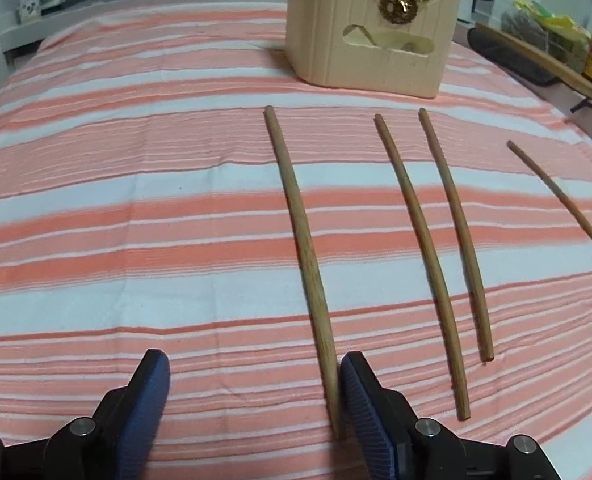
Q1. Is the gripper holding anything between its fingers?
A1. No, the gripper is open and there is nothing held between its fingers.

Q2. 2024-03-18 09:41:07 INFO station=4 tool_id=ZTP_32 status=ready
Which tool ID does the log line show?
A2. ZTP_32

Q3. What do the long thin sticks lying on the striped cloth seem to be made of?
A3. They seem to be made of wood.

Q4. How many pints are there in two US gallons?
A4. 16 pints

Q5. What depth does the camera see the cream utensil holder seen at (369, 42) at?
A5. Approximately 28.8 cm

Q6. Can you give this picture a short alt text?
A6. Wooden sticks on a striped tablecloth

